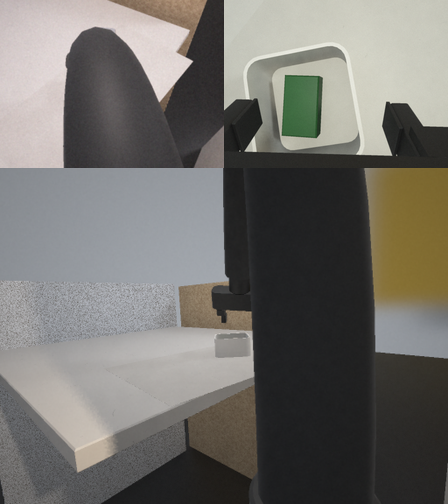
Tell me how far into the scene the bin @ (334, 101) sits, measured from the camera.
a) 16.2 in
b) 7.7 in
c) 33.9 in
b) 7.7 in
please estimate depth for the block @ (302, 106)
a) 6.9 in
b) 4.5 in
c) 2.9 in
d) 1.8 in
a) 6.9 in
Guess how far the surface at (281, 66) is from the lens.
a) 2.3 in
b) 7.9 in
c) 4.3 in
b) 7.9 in
